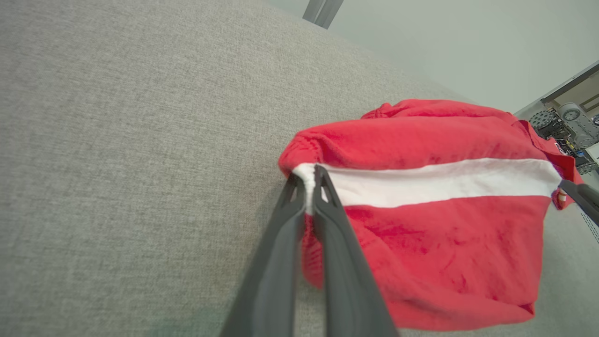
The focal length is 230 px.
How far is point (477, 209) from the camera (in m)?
0.181
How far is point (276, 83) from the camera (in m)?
0.201
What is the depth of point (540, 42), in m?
0.677
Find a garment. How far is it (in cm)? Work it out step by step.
Pixel: (446, 171)
Opposite edges: (383, 104), (533, 307)
Apparent size = sqrt((533 - 383)^2 + (307 - 104)^2) = 252 px
Physical size ≈ 19.1 cm
Distance from the camera = focal length * physical size / apparent size = 230 * 19.1 / 252 = 17.4 cm
